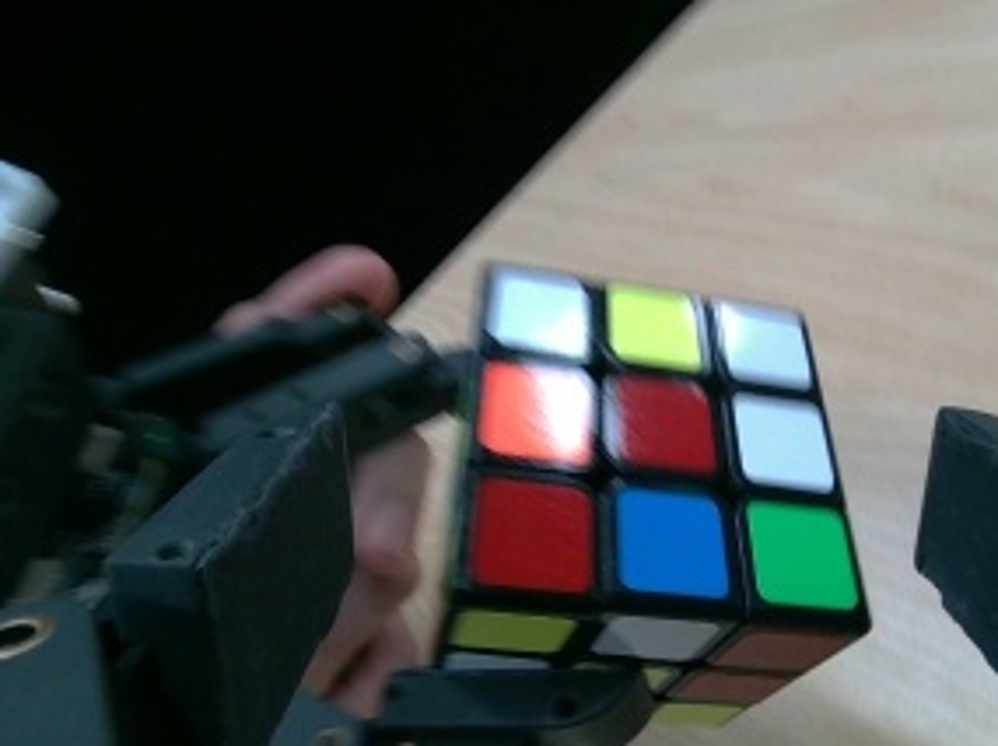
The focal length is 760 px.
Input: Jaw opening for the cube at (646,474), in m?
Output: The width across the cube at (646,474) works out to 0.060 m.
